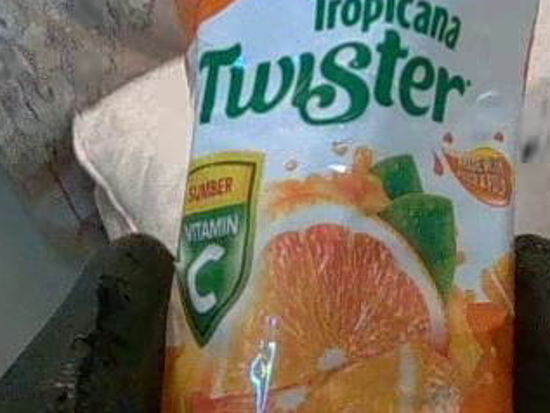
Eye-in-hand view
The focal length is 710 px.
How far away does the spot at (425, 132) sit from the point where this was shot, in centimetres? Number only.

8.1

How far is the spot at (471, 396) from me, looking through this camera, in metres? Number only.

0.074

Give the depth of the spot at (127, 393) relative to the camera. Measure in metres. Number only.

0.072

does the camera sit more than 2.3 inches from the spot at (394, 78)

Yes.

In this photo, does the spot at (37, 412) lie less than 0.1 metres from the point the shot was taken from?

Yes.

